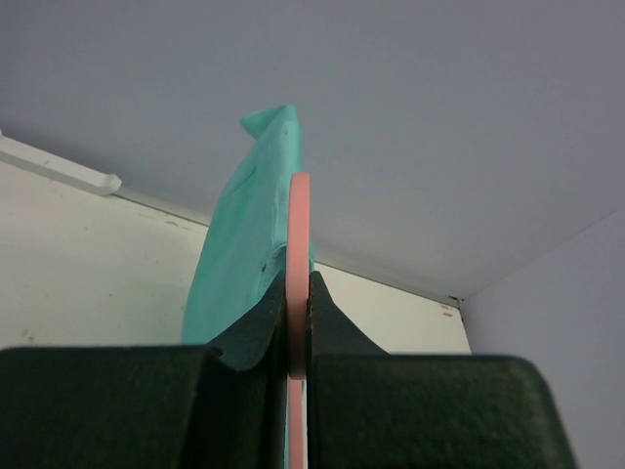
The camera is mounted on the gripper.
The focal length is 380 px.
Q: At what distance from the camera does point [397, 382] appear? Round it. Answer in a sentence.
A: The camera sees point [397, 382] at a depth of 4 cm.
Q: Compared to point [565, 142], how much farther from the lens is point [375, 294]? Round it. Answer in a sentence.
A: From the viewpoint, point [375, 294] is farther than point [565, 142] by approximately 20 cm.
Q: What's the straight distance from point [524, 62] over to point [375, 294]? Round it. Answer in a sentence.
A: Taking depth into account, point [524, 62] and point [375, 294] are 49 cm apart.
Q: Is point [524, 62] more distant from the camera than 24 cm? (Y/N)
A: Y
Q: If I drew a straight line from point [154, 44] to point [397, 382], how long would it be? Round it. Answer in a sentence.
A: Point [397, 382] lies at a distance from point [154, 44] of about 53 cm.
